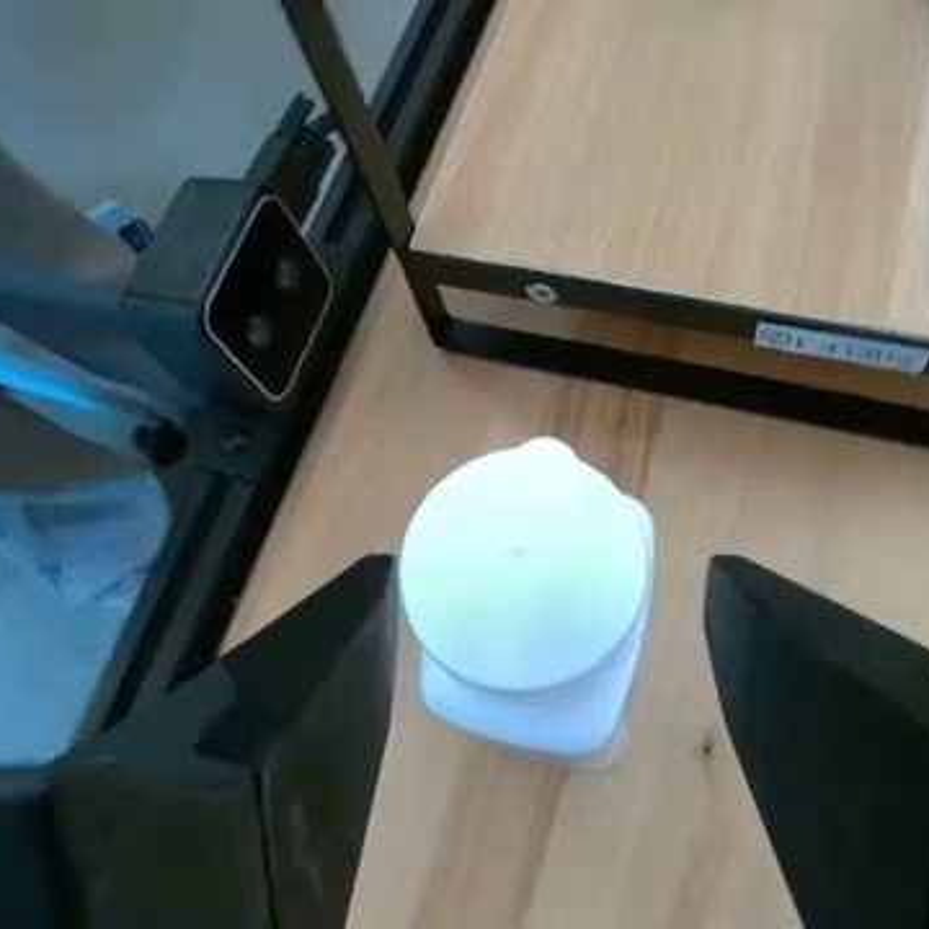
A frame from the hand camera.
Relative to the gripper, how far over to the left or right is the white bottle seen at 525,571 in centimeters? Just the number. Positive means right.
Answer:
-0.5
